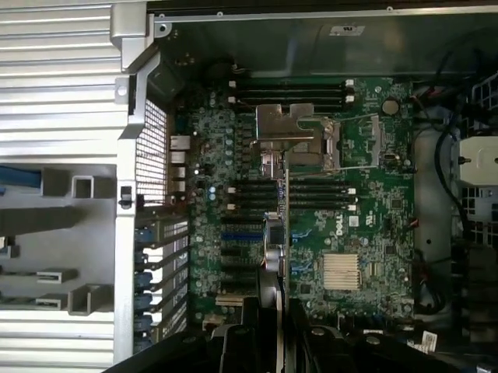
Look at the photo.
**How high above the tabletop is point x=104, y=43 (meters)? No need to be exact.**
0.00 metres

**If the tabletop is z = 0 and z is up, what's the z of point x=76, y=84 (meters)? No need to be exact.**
0.00 metres

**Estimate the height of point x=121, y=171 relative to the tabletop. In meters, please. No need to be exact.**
0.17 metres

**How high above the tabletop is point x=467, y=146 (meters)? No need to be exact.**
0.05 metres

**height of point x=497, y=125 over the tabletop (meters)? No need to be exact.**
0.04 metres

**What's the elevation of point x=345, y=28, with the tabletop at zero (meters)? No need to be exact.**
0.12 metres

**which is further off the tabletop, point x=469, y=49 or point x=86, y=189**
point x=469, y=49

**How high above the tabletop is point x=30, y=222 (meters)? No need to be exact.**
0.09 metres

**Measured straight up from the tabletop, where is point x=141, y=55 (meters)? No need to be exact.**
0.16 metres

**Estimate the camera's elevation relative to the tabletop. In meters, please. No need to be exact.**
0.41 metres

